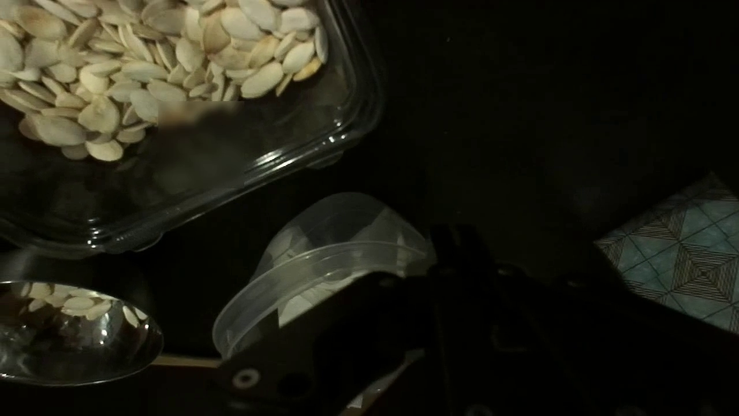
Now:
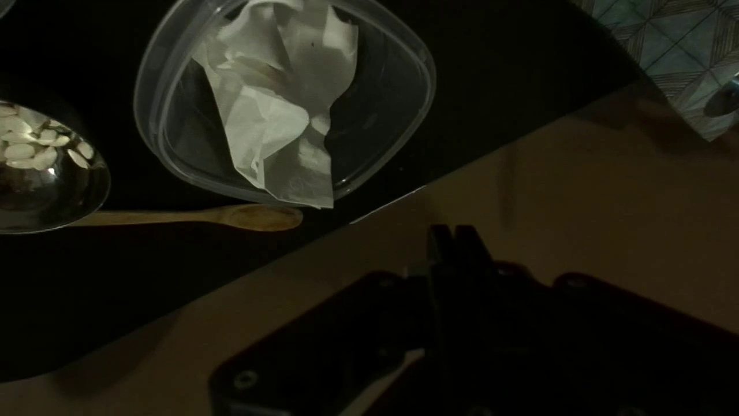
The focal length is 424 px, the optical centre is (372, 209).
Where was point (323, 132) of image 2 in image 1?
hidden
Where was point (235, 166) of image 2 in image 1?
hidden
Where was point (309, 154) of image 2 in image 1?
hidden
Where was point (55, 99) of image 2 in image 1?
[138, 278]
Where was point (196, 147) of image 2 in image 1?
[253, 341]
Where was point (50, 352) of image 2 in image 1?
out of view
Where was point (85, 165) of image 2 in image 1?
[136, 324]
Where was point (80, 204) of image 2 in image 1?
[118, 362]
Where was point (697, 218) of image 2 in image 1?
out of view
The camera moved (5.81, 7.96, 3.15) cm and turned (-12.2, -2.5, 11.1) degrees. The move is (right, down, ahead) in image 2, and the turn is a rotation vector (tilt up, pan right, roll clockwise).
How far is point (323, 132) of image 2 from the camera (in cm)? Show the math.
Match in image 1: hidden, so can't triangulate
Depth ≈ 33.0 cm
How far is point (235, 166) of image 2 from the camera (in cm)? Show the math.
Match in image 1: hidden, so can't triangulate
Depth ≈ 28.9 cm
